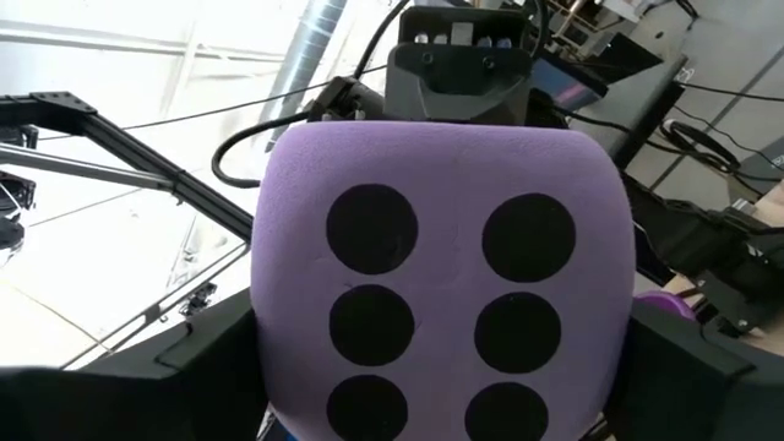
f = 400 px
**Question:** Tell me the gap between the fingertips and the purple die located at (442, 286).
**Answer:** I estimate 33 mm.

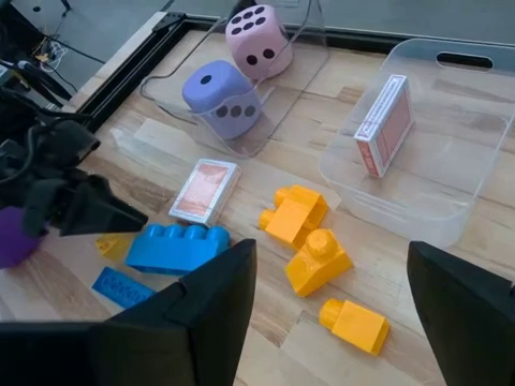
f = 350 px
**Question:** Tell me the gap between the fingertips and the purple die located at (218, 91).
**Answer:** I estimate 390 mm.

